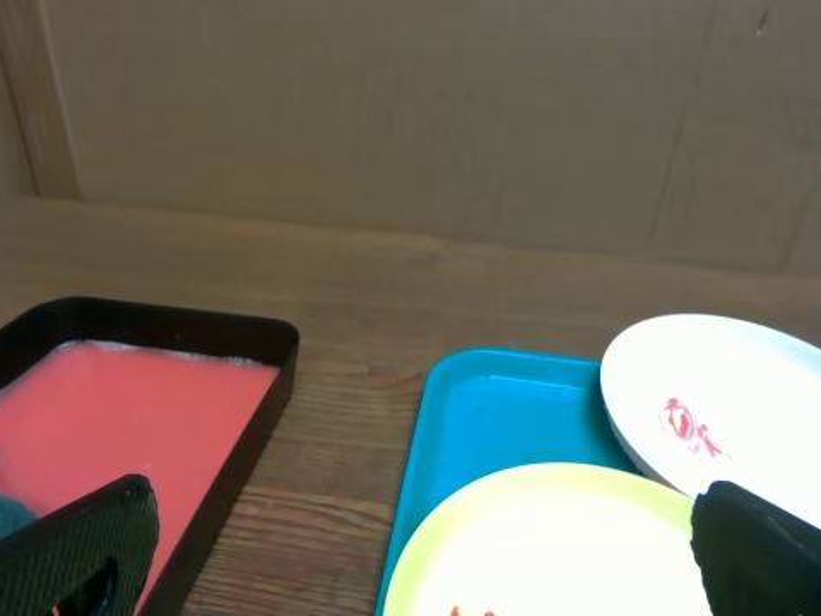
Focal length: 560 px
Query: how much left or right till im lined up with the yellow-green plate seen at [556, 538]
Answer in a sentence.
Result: With respect to the gripper tips, the lateral displacement of the yellow-green plate seen at [556, 538] is 66 mm right.
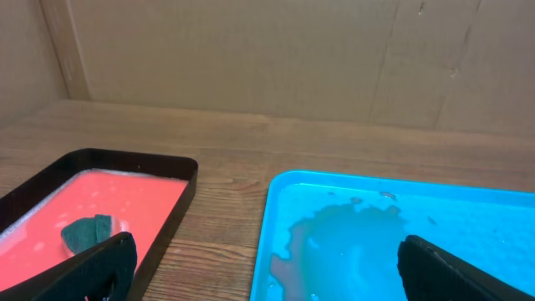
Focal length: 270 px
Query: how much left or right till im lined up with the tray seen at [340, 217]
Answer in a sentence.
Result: With respect to the gripper tips, the lateral displacement of the tray seen at [340, 217] is 91 mm right.
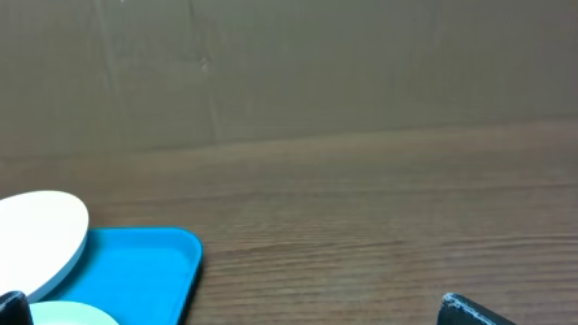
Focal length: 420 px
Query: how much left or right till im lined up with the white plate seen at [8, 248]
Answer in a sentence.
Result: With respect to the gripper tips, the lateral displacement of the white plate seen at [8, 248] is 238 mm left.
